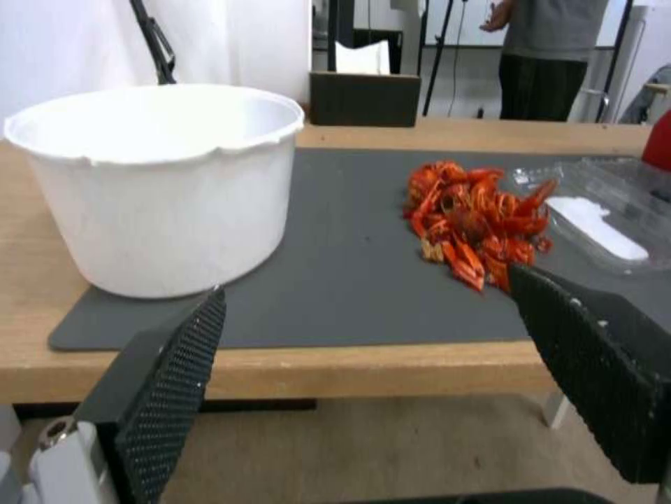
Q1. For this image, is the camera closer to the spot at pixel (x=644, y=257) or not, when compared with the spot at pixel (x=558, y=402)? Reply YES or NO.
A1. YES.

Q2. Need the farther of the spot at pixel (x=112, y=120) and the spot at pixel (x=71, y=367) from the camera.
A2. The spot at pixel (x=112, y=120).

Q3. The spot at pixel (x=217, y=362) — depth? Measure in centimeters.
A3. 21.5 centimeters.

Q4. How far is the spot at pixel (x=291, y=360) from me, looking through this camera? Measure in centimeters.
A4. 22.0 centimeters.

